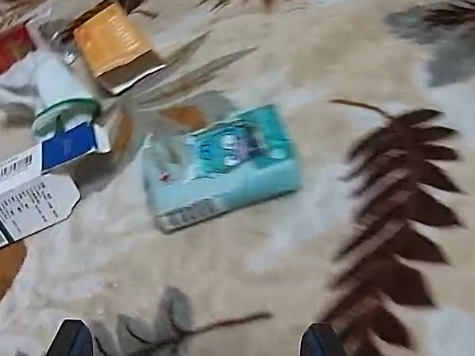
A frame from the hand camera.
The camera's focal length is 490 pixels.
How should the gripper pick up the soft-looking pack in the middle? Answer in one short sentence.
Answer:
Grip it gently across its narrower sides so it isn't crushed.
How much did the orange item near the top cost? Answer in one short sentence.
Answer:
I can't tell its price from the photo.
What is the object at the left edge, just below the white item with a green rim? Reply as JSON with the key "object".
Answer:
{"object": "blue-and-white carton"}
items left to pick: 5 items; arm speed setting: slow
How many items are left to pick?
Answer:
5 items
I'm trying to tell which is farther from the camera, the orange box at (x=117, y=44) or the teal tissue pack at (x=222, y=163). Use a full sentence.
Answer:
Of the orange box at (x=117, y=44) and the teal tissue pack at (x=222, y=163), the one sitting further away is the orange box.
